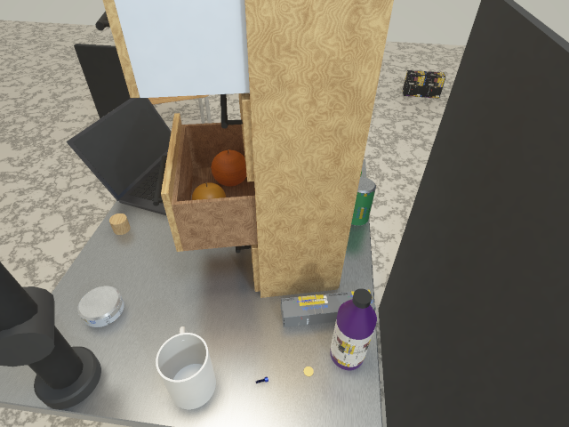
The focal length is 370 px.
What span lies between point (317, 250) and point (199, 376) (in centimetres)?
31.6

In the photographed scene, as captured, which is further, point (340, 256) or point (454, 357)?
point (454, 357)

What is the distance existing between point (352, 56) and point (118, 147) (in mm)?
823

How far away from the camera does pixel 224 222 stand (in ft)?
2.223

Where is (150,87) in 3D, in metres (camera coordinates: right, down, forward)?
(-0.179, -0.168, 0.493)

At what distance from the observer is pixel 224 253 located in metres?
0.924

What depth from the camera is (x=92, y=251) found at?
3.034 ft

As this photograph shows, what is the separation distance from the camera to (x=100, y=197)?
2.417 metres

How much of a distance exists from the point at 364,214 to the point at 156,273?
1.773ft

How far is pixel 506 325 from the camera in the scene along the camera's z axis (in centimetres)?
65.5

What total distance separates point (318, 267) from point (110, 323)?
45.3 cm

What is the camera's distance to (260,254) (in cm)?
73.1

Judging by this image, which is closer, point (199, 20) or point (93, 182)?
point (199, 20)

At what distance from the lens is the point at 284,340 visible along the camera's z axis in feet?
2.480

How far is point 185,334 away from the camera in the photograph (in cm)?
63.9

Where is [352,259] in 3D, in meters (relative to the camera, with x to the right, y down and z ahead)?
(0.169, 0.114, 0.917)

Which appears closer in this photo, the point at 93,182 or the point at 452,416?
the point at 452,416
